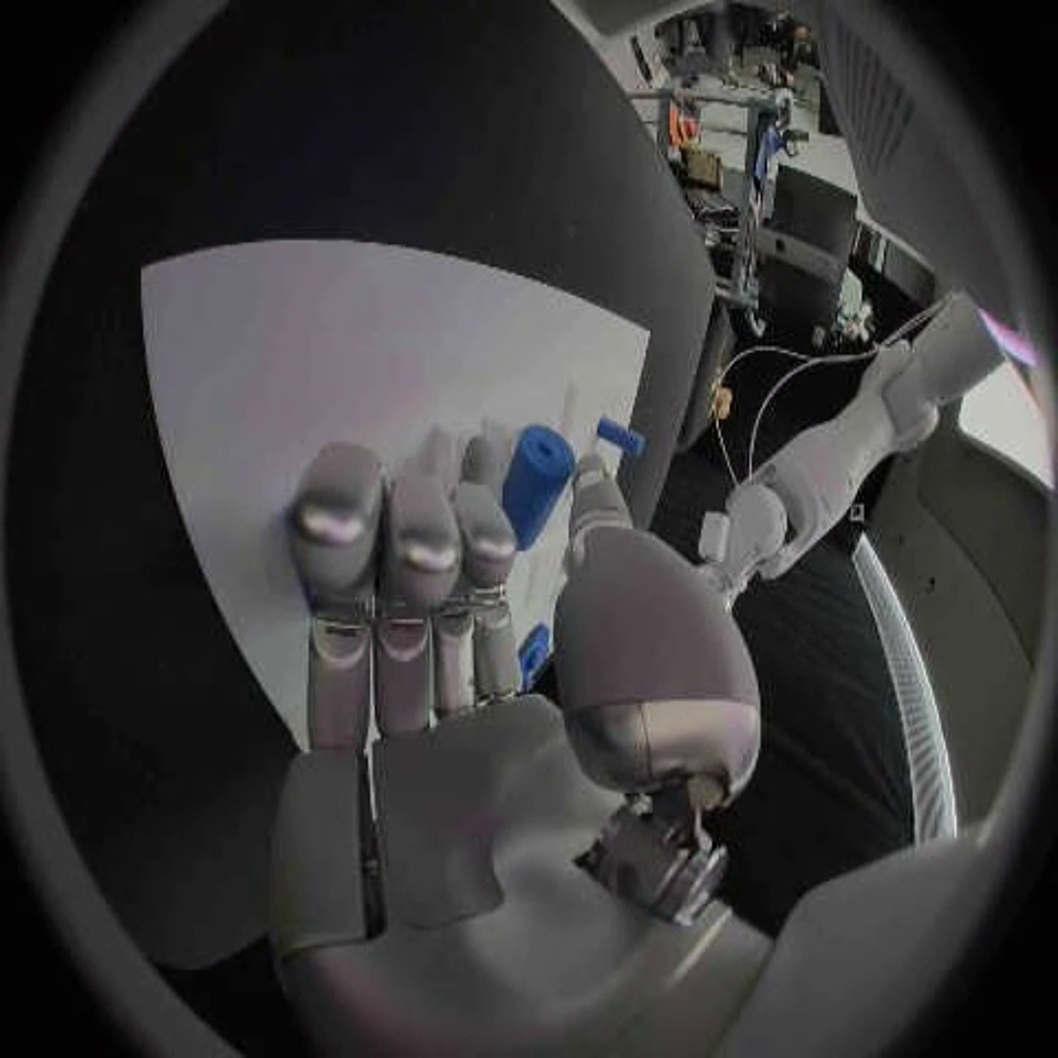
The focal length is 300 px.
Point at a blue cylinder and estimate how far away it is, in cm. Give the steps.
Pixel: (541, 463)
Endpoints: (507, 475), (556, 499)
Apparent size = √((556 - 507)² + (499 - 475)²) = 55 px
Actual size ≈ 2.9 cm
Distance = focal length × actual size / apparent size = 300 × 2.9 / 55 = 15.8 cm
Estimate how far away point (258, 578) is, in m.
0.092
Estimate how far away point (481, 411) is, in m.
0.151
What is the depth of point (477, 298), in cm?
12.2
